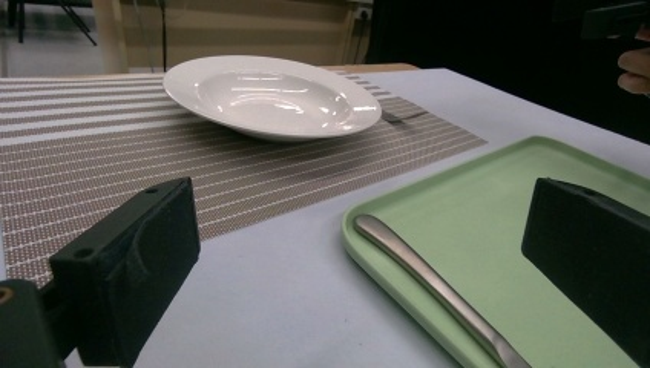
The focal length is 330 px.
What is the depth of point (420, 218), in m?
0.253
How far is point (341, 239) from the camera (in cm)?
22.1
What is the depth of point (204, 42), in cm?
148.0
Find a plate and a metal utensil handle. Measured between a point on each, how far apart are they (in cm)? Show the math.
Plate: pixel (285, 101), depth: about 38.6 cm
Metal utensil handle: pixel (371, 227), depth: about 22.2 cm
Offset across the image: about 14.6 cm
Depth offset = 38.6 - 22.2 = 16.4 cm
Total distance = sqrt(offset across the image^2 + depth offset^2) = sqrt(14.6^2 + 16.4^2) = 22.0 cm
